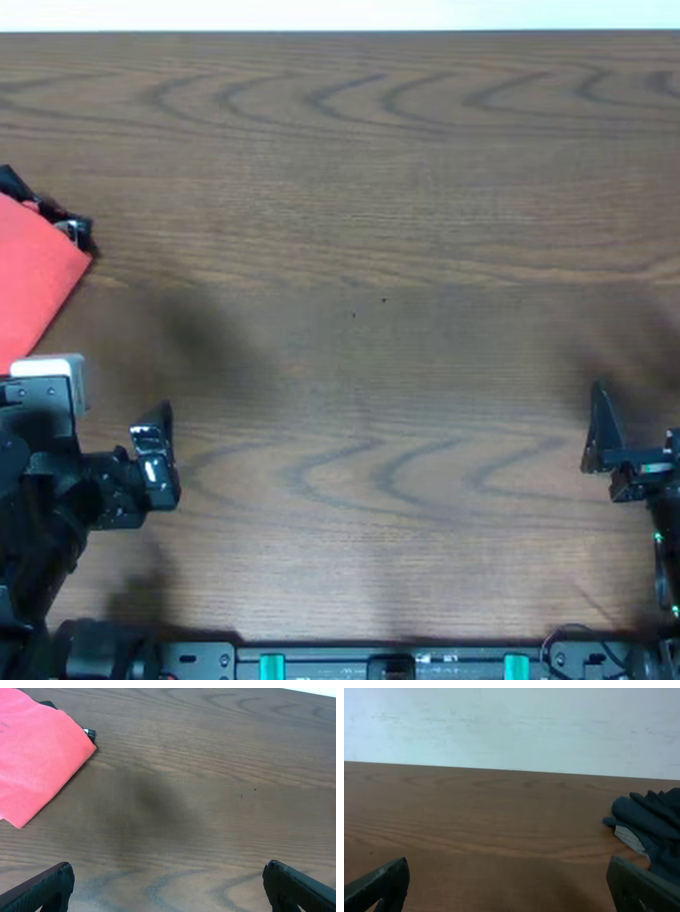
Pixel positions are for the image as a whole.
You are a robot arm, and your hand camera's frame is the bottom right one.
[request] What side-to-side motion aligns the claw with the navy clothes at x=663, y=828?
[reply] Right by 248 millimetres.
